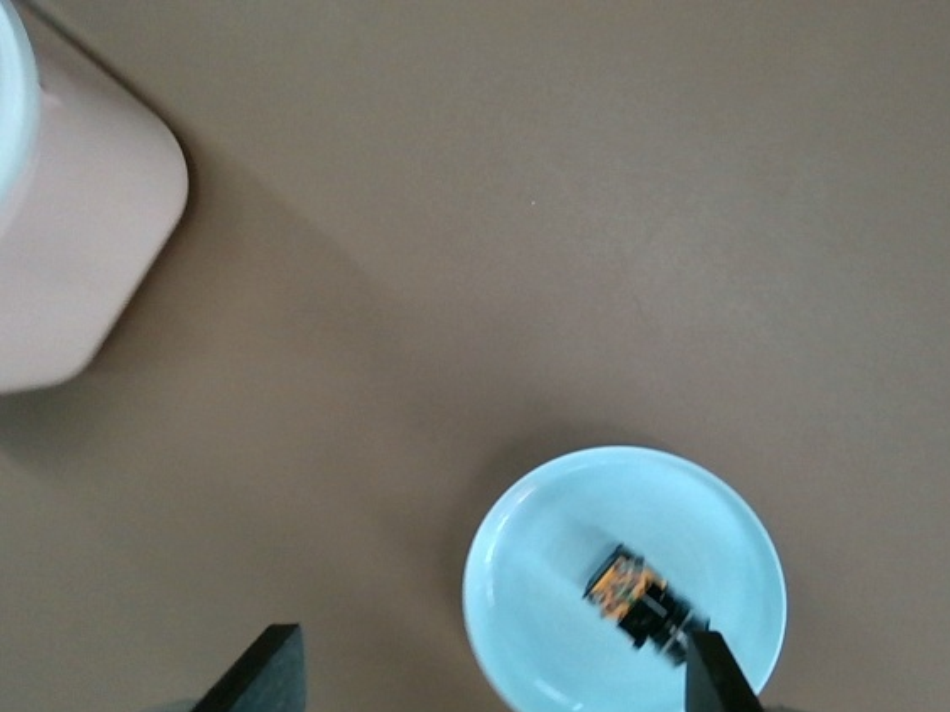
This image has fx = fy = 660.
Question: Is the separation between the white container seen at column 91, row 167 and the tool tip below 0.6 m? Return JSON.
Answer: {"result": true}

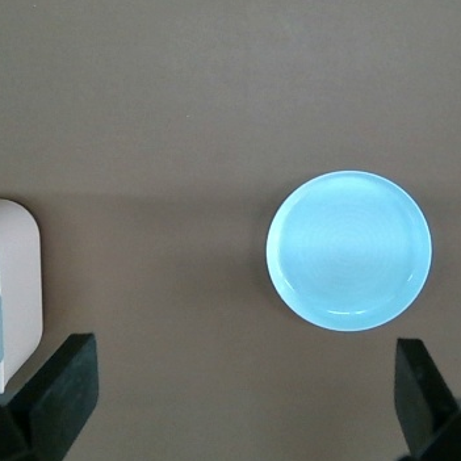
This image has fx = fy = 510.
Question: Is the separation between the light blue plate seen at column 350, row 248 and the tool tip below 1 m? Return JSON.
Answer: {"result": true}

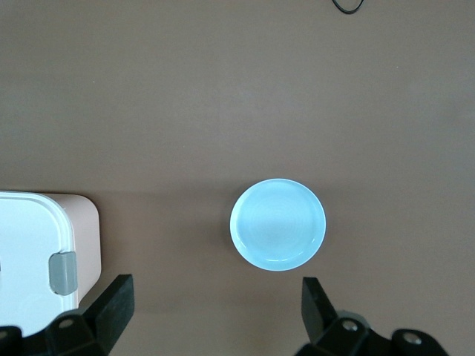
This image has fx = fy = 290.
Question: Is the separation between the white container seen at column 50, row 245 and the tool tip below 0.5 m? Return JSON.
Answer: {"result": true}

